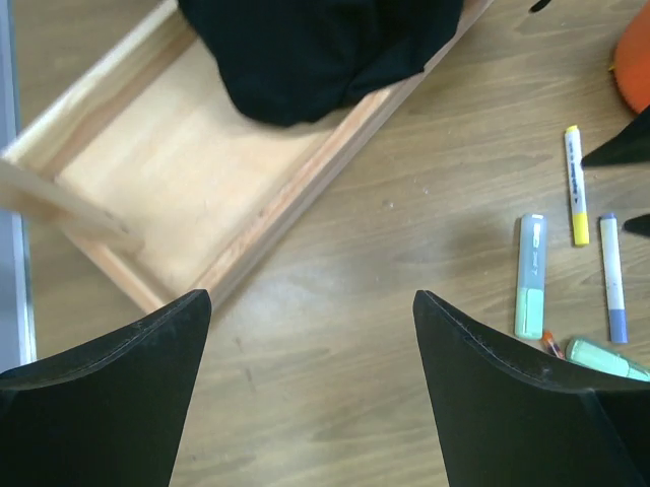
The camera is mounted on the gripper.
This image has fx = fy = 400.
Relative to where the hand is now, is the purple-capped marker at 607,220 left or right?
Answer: Looks like right.
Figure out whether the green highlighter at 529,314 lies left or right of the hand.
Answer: Hmm, right.
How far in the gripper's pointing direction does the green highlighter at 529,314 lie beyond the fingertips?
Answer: 10.0 cm in the pointing direction.
